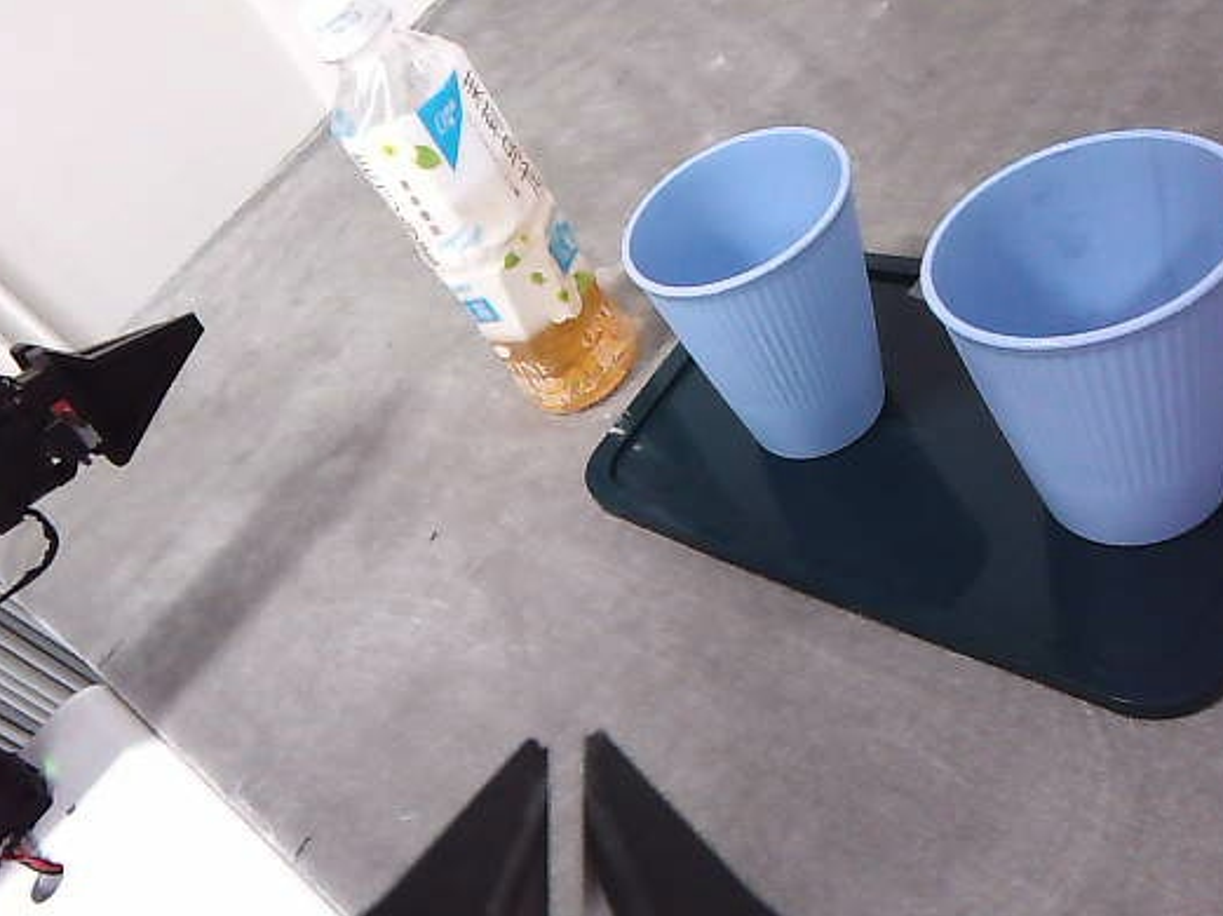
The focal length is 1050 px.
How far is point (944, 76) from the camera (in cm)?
53.5
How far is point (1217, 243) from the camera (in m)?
0.288
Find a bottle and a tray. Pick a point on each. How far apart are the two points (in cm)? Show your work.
Bottle: pixel (419, 123), depth ≈ 39.4 cm
Tray: pixel (921, 531), depth ≈ 38.1 cm
Difference in the image plane ≈ 23.7 cm
Depth difference = 39.4 - 38.1 = 1.3 cm
Total distance = sqrt(difference in the image plane^2 + depth difference^2) = sqrt(23.7^2 + 1.3^2) = 23.7 cm
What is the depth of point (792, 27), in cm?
63.2
